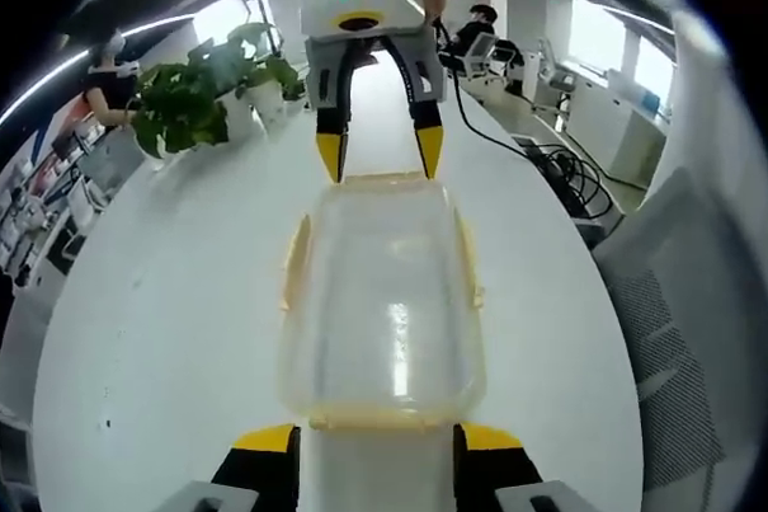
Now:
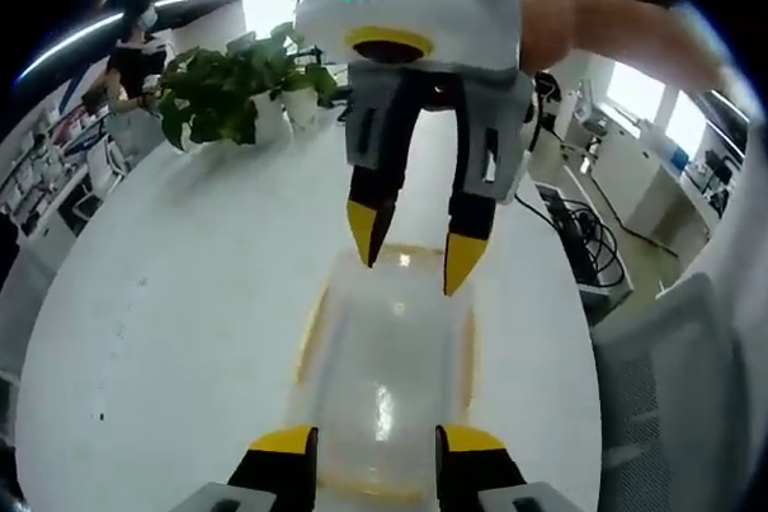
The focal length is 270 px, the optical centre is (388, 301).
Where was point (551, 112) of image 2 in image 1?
[517, 77]
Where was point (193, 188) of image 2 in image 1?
[175, 195]
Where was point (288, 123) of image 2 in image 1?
[258, 120]
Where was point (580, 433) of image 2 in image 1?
[604, 347]
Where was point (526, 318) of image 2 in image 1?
[519, 239]
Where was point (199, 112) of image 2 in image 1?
[171, 123]
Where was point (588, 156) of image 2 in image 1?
[560, 114]
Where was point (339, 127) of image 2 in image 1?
[306, 113]
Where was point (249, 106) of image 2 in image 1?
[217, 106]
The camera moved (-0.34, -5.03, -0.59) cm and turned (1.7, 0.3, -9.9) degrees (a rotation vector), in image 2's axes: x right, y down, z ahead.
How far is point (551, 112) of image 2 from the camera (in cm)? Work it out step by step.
In image 1: (517, 77)
Lens distortion: too large to triangulate
Depth by eye ≈ 242.0 cm
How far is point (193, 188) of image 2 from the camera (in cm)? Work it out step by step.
In image 1: (175, 195)
Lens distortion: too large to triangulate
Depth by eye ≈ 39.2 cm
